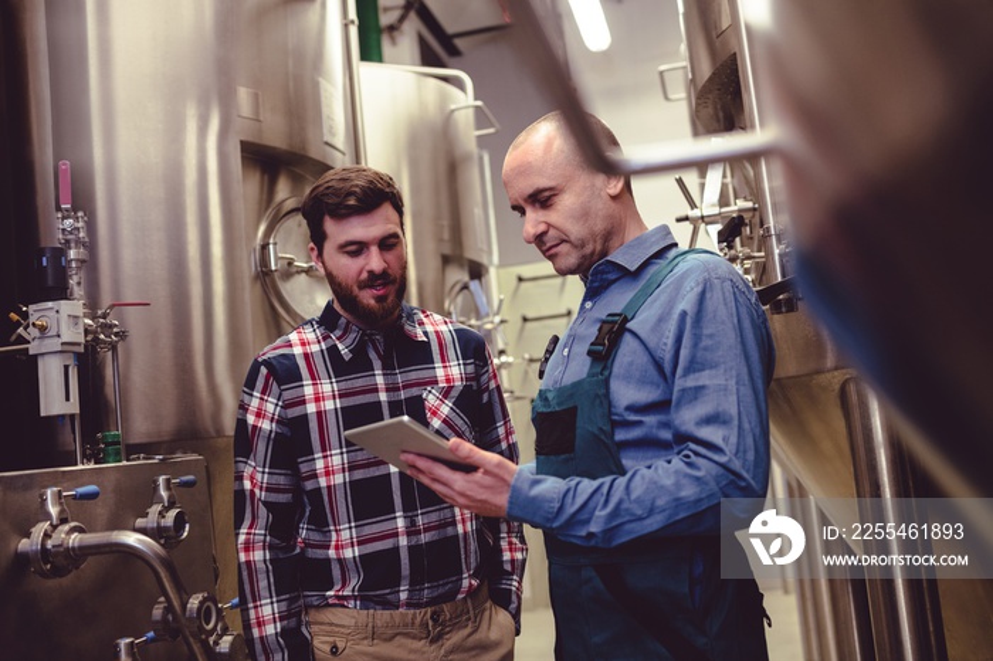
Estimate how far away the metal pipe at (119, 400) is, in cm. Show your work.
Edges: (115, 343), (121, 459)
Actual size ≈ 24.6 cm
Apparent size = √((121 − 115)² + (459 − 343)²) = 116 px
Focal length ≈ 880 px
Depth = focal length × actual size / apparent size = 880 × 24.6 / 116 = 186.6 cm
